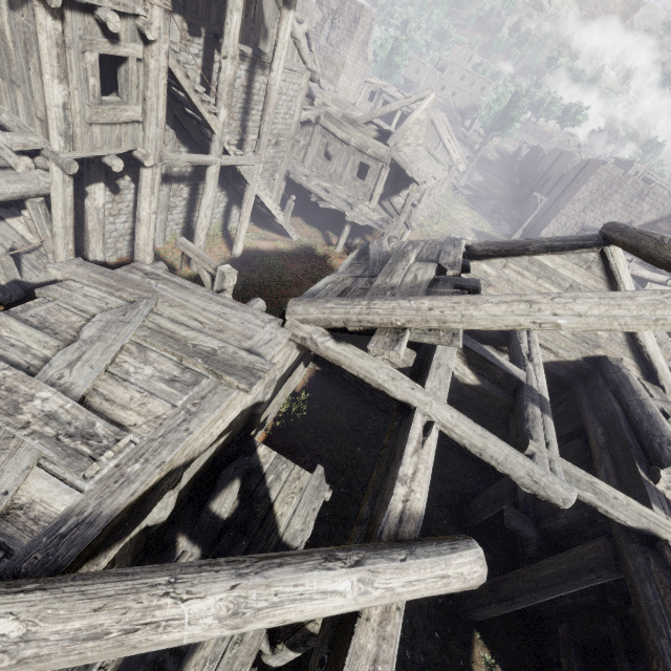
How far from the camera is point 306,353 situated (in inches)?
360

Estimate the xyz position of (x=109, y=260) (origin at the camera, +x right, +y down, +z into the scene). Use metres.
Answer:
(-8.33, -2.77, 12.38)

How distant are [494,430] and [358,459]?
14.9ft

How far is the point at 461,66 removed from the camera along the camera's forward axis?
62.2 meters

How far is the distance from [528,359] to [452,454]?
5.64 m

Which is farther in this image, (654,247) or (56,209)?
(56,209)

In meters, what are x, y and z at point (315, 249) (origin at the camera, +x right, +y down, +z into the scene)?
(-1.14, -4.82, 18.69)

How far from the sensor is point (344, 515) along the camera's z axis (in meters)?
8.95

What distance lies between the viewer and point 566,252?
24.7 ft

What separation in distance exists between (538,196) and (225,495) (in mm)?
37865

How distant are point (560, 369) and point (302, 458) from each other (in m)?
7.34

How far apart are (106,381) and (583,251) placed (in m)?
9.10

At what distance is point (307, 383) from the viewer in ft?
38.8

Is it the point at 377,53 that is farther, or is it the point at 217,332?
the point at 377,53

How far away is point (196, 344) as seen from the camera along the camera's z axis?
4.08 m

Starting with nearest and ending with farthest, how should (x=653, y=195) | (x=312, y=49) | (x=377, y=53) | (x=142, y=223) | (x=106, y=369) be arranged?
1. (x=106, y=369)
2. (x=142, y=223)
3. (x=312, y=49)
4. (x=653, y=195)
5. (x=377, y=53)

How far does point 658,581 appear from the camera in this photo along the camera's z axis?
459 centimetres

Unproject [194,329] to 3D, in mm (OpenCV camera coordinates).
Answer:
(-1842, -75, 4383)

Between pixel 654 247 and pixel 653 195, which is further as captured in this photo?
pixel 653 195

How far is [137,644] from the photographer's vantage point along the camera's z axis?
1971 millimetres

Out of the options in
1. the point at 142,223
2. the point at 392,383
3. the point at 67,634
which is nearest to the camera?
the point at 67,634

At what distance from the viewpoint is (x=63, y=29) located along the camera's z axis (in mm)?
6367

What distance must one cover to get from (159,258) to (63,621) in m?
13.7
